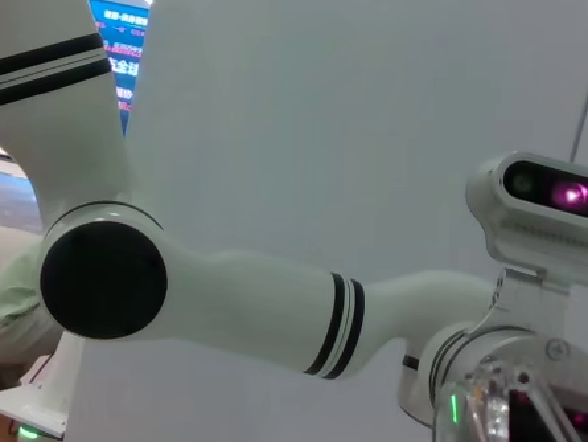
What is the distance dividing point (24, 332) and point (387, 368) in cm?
190.0

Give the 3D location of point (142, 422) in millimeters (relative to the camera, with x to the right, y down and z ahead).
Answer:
(-138, 183, 739)

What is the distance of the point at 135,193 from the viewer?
0.417 metres

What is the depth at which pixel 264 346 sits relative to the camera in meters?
0.416

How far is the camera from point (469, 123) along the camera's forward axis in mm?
697

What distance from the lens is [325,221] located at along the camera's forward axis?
716mm

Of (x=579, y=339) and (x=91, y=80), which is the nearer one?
(x=91, y=80)

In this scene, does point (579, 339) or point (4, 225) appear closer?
point (579, 339)

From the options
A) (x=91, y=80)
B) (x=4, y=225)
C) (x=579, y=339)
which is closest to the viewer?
(x=91, y=80)

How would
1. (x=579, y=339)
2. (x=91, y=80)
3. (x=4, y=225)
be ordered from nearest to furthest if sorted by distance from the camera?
(x=91, y=80) < (x=579, y=339) < (x=4, y=225)

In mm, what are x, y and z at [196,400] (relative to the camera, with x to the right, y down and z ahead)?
(-88, 161, 731)

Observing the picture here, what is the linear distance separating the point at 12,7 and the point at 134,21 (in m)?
4.295

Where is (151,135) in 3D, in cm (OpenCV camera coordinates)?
(-13.1, -7.8, 73.0)

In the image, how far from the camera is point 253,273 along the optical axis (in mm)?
415

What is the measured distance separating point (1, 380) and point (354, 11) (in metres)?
2.164

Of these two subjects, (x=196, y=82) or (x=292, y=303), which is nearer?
(x=292, y=303)

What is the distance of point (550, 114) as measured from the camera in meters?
0.688

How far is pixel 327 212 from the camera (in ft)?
2.348

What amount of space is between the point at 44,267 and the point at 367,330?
0.168 meters

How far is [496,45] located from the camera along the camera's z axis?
27.17 inches

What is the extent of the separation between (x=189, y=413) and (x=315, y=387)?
11.7 cm

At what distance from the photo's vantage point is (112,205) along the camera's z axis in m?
0.396

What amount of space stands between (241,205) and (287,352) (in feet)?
1.047
